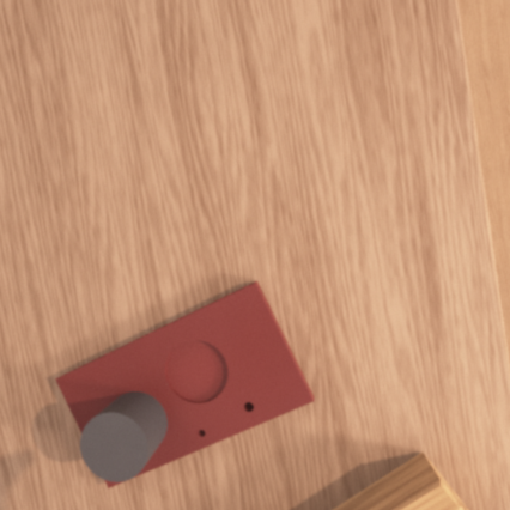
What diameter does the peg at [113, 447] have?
37 mm
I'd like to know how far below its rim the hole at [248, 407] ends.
7 mm
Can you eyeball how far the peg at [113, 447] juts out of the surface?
38 mm
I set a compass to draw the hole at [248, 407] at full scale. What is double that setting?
6 mm
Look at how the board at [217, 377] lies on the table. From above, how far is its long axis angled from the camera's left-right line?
26°
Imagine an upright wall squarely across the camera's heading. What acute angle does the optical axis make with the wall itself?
5°
